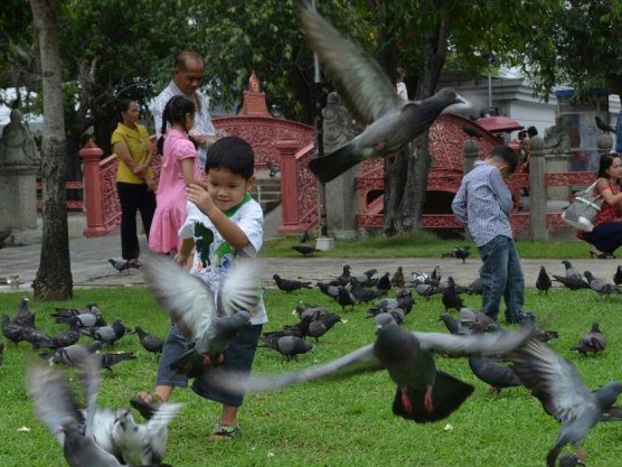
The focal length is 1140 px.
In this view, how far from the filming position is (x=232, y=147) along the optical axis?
17.4 feet

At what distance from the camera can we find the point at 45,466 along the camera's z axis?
17.4 feet

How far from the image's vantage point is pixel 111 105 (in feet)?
121

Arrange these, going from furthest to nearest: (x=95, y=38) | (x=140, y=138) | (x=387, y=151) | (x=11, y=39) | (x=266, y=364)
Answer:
(x=95, y=38) → (x=11, y=39) → (x=140, y=138) → (x=266, y=364) → (x=387, y=151)

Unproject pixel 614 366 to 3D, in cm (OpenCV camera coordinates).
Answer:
(191, 84, 719)

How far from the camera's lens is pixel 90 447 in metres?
4.09

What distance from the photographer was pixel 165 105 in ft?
27.4

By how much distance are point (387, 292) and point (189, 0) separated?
818 inches

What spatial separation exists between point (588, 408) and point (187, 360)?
168cm

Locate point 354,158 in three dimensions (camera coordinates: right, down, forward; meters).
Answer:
(0.19, -0.34, 5.15)

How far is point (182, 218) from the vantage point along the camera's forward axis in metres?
8.53

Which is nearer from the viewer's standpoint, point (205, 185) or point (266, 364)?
point (205, 185)

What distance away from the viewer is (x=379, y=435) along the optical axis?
571 centimetres

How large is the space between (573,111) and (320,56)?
34546 mm

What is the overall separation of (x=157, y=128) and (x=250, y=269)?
3944 mm

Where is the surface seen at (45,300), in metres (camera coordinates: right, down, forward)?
(-2.60, 0.66, 11.17)

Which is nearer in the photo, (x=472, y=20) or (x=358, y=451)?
(x=358, y=451)

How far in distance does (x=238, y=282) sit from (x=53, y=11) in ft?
22.6

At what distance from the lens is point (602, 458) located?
5185 mm

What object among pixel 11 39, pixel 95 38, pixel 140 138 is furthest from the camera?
pixel 95 38

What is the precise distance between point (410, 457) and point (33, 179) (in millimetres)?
16412

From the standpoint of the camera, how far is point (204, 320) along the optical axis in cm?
485
